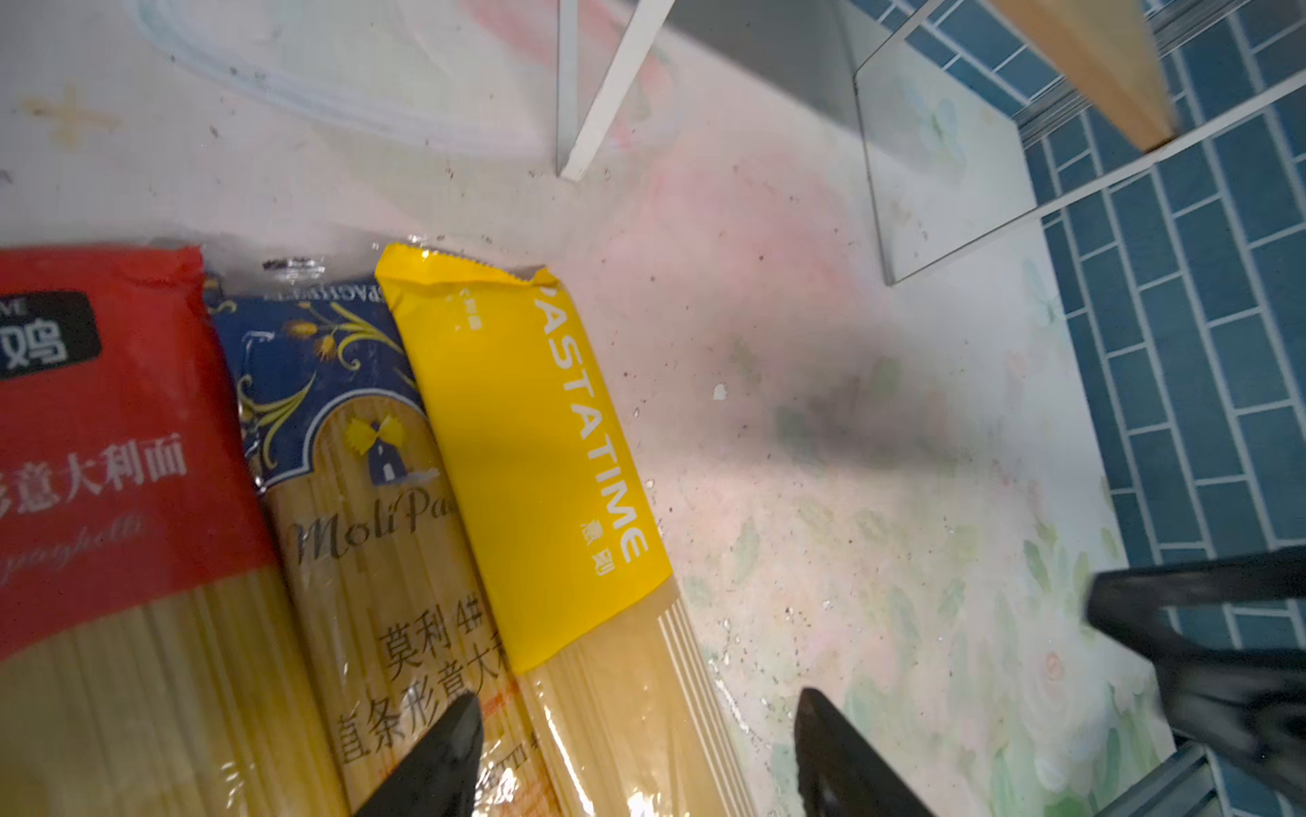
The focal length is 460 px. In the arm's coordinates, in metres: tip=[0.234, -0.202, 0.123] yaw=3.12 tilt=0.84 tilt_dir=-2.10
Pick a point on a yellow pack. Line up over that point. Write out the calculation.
Yellow pack: pixel (528, 429)
Spot straight below the gripper: (516, 651)
Offset right in the picture ≈ 0.000 m
Offset up in the picture ≈ 0.078 m
Picture right, in the arm's axes = (cos(yaw), sin(yaw)) = (cos(3.12), sin(3.12)) = (-1.000, 0.022)
Picture up, in the arm's axes = (-sin(yaw), cos(yaw)) = (-0.022, -1.000)
Move = offset right × picture right + offset up × picture up = 0.000 × (-1.000, 0.022) + 0.078 × (-0.022, -1.000) = (-0.002, -0.078) m
New position = tip + move = (0.234, -0.202) + (-0.002, -0.078) = (0.232, -0.280) m
Length of the move = √((-0.002)² + (-0.078)²) = 0.078 m
Already lined up (within 0.02 m)? 0.078 ≥ 0.02, so no
